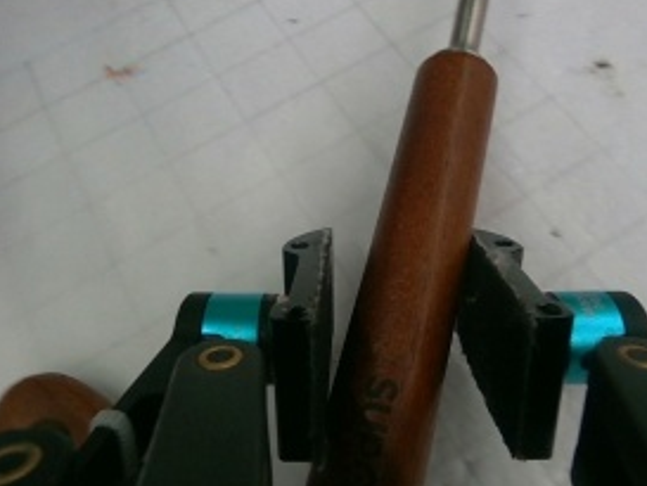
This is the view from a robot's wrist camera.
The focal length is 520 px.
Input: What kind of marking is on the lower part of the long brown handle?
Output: Dark printed letters
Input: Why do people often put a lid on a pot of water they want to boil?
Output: A lid keeps the heat in, so the water boils sooner.
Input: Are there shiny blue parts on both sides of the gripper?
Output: Yes, on both sides
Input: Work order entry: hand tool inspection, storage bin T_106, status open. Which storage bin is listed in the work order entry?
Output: The storage bin listed is T_106.
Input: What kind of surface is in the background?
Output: It is a pale, whitish surface with faint grid lines and a few small spots.
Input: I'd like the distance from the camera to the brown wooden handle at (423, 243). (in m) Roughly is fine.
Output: 0.08 m
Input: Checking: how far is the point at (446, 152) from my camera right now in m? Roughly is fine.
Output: 0.09 m
